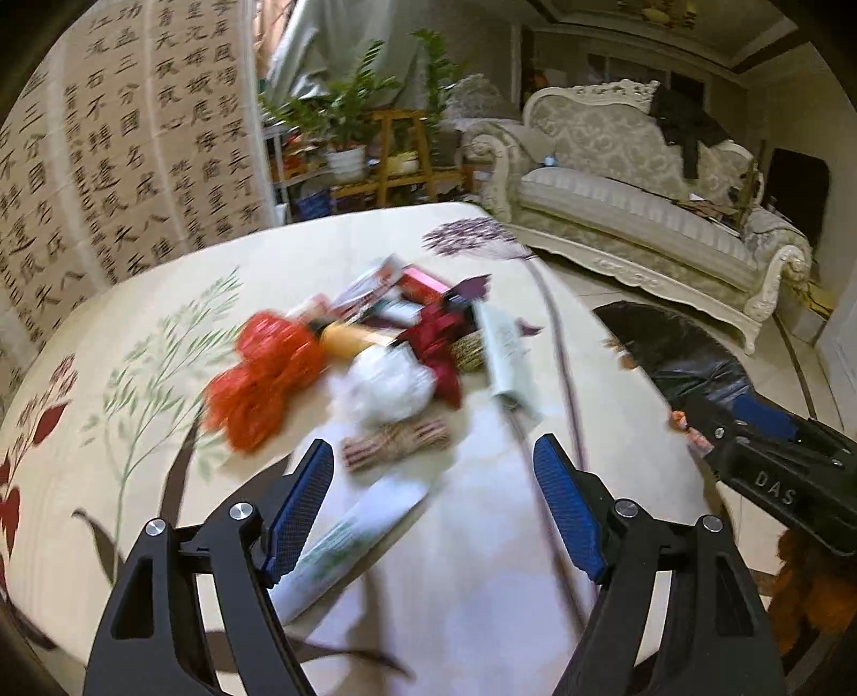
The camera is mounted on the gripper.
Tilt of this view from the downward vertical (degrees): 48 degrees
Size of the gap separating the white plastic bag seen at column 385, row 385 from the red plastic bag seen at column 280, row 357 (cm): 3.5 centimeters
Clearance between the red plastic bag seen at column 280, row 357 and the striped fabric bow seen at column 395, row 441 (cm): 4.2 centimeters
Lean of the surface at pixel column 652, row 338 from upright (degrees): 22 degrees
